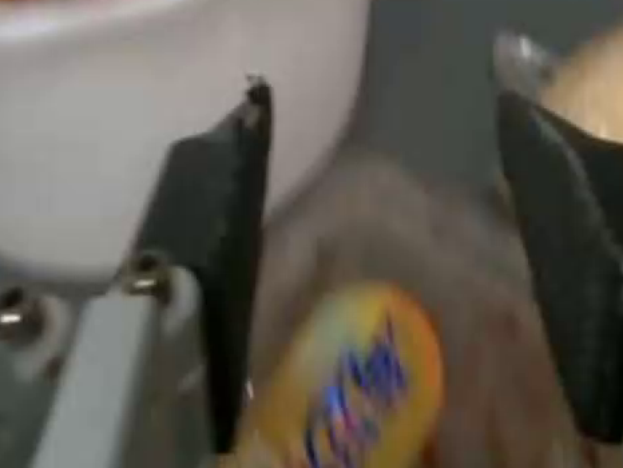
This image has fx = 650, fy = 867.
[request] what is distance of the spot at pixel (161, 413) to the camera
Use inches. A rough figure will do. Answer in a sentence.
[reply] Relative to the camera, the spot at pixel (161, 413) sits at a depth of 3 in.
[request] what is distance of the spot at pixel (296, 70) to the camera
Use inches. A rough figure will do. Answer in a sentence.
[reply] Relative to the camera, the spot at pixel (296, 70) sits at a depth of 9 in.
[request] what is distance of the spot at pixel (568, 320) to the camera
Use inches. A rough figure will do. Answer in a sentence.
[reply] Relative to the camera, the spot at pixel (568, 320) sits at a depth of 4 in.
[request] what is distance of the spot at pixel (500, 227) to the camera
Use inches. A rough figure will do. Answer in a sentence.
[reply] Relative to the camera, the spot at pixel (500, 227) sits at a depth of 9 in.
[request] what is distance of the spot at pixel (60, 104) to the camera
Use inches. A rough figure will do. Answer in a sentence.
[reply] Relative to the camera, the spot at pixel (60, 104) sits at a depth of 7 in.
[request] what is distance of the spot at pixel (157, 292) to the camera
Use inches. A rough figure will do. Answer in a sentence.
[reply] Relative to the camera, the spot at pixel (157, 292) sits at a depth of 3 in.
